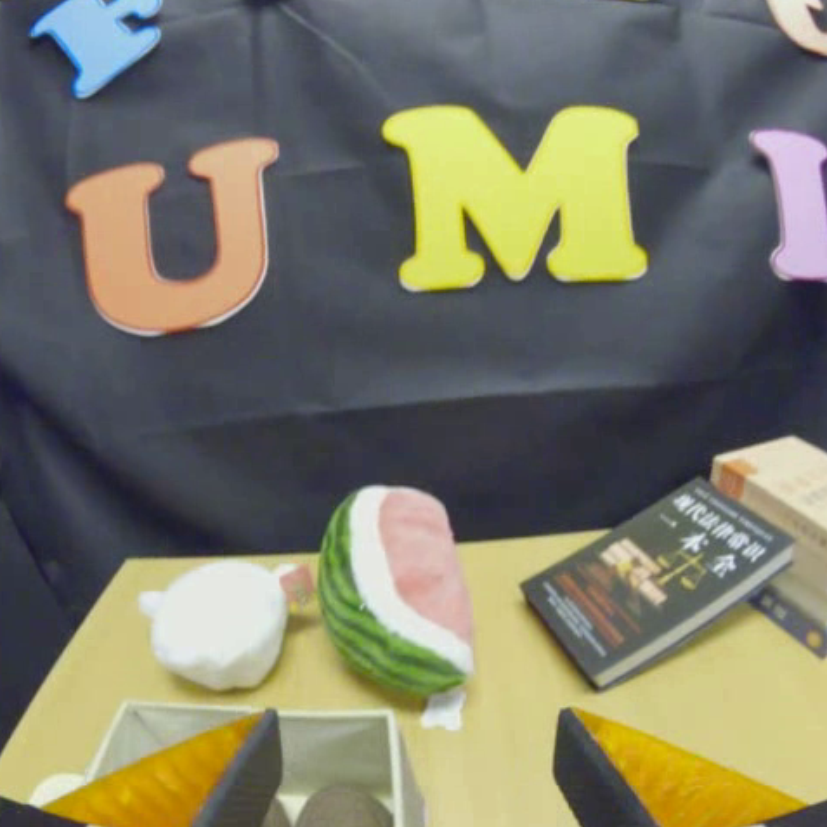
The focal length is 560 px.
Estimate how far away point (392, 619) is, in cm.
46.2
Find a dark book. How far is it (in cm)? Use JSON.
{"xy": [690, 555], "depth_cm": 53.7}
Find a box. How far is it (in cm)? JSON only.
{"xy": [337, 746], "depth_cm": 33.3}
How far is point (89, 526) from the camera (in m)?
0.83
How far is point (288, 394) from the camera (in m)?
0.77
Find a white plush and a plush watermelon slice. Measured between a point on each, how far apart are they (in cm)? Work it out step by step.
White plush: at (221, 607), depth: about 48.7 cm
Plush watermelon slice: at (390, 576), depth: about 49.1 cm
Offset across the image: about 16.7 cm
Depth offset = 49.1 - 48.7 = 0.4 cm
Straight-line distance = sqrt(offset across the image^2 + depth offset^2) = sqrt(16.7^2 + 0.4^2) = 16.7 cm
